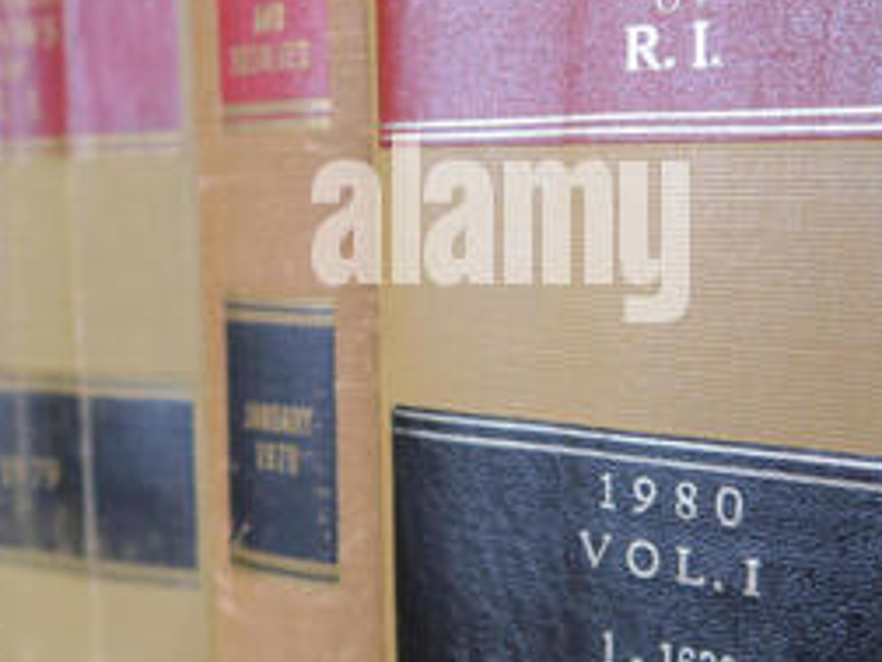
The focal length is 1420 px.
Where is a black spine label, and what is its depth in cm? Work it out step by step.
Location: (281, 436)
Edges: (278, 306), (292, 576)
Apparent size = sqrt((292 - 278)^2 + (576 - 306)^2) = 270 px
Physical size ≈ 5.1 cm
Depth = focal length * physical size / apparent size = 1420 * 5.1 / 270 = 26.8 cm
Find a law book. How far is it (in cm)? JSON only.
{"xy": [271, 176], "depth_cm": 26.4}
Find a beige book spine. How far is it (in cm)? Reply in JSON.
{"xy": [131, 187], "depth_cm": 29.4}
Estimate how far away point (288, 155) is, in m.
0.261
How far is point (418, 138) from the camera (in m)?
0.238
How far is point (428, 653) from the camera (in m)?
0.246
